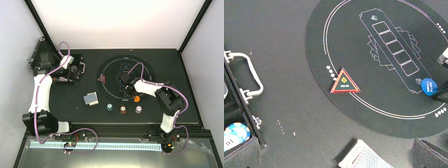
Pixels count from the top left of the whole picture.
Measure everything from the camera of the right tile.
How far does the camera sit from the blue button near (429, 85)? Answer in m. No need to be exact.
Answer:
~0.43 m
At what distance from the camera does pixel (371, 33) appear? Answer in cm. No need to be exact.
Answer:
~46 cm
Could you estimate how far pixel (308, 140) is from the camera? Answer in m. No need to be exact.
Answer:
~0.32 m
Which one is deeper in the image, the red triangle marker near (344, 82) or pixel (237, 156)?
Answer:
the red triangle marker near (344, 82)
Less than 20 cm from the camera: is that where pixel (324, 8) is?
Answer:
no
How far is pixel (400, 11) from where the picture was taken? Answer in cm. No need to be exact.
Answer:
~53 cm
